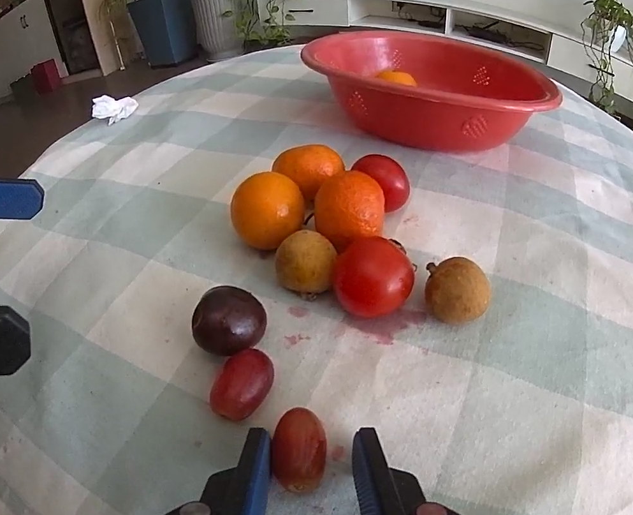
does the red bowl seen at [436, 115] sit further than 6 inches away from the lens Yes
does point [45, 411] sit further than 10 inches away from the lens No
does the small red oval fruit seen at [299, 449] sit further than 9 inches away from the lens No
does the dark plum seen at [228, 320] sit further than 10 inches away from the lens No
